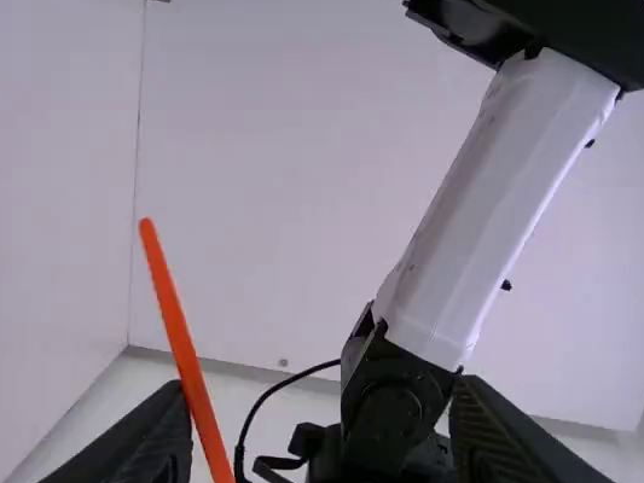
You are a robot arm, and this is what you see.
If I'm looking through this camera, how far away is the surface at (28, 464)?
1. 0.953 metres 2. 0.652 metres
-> 2.
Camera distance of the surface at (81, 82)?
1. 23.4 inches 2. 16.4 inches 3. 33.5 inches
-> 1.
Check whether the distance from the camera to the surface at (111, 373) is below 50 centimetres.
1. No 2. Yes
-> 1.
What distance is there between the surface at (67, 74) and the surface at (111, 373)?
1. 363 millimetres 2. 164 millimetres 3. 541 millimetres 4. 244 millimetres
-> 3.
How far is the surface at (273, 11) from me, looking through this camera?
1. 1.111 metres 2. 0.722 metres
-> 2.
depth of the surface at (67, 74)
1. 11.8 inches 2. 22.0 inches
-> 2.
